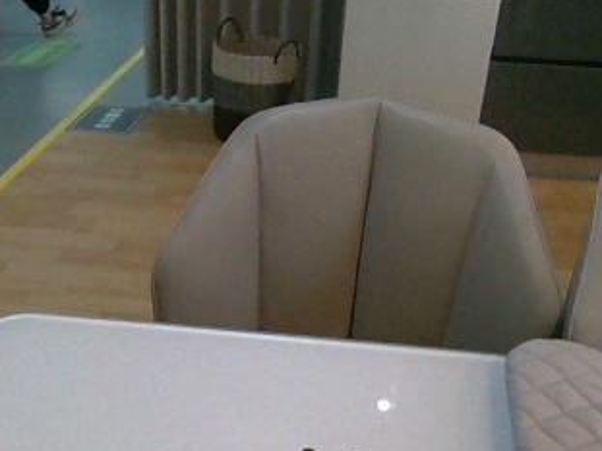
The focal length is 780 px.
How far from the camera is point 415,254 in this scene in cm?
89.7

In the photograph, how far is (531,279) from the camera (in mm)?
850

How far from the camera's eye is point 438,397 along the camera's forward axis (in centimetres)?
69.8

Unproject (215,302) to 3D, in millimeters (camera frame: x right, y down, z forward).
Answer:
(-99, 90, 890)

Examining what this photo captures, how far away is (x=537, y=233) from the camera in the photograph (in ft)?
2.834

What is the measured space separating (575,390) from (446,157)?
1.009ft

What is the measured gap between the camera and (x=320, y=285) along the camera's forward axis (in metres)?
0.921

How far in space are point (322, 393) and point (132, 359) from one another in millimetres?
188

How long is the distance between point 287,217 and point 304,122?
0.108 metres

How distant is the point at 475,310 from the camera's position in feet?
2.917

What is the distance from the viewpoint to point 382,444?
2.082ft

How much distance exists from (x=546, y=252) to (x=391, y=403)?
0.289 meters

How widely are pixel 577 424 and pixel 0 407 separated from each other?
489 millimetres

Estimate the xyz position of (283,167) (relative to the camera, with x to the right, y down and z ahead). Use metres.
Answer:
(-0.021, -0.064, 0.889)

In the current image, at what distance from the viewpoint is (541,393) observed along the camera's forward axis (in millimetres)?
664

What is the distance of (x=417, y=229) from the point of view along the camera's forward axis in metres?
0.890

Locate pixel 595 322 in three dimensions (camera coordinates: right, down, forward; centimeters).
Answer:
(31.2, 10.4, 82.9)
